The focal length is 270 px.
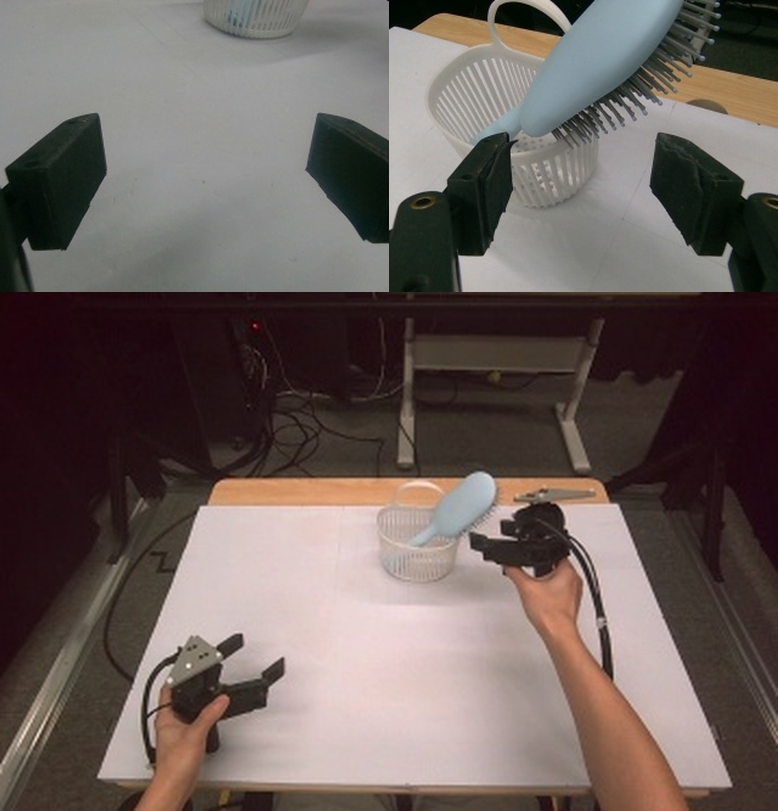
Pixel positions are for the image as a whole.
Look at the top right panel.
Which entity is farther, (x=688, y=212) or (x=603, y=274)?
(x=603, y=274)

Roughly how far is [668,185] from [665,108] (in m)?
0.214

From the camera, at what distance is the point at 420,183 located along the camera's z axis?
0.254 metres

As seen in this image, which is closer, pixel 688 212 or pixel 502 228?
pixel 688 212

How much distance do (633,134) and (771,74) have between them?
140.9 cm

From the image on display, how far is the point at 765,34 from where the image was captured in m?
1.546

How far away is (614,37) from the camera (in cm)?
9.7

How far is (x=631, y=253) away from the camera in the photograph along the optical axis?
0.205m

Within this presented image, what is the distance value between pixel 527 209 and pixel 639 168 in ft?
0.361

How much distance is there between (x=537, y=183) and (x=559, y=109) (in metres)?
0.077

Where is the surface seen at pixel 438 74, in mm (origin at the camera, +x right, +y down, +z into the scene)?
(-119, -58, 206)

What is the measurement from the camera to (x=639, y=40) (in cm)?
9.3

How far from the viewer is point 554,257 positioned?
20.6cm

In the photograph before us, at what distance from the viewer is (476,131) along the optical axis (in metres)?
0.255

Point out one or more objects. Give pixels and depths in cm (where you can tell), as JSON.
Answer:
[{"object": "basket", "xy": [515, 140]}, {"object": "hairbrush", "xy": [596, 60], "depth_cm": 10.4}]

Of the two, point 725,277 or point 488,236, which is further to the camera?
point 725,277

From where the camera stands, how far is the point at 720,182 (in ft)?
0.240

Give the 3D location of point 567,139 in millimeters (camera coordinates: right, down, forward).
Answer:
(-10, -4, 157)
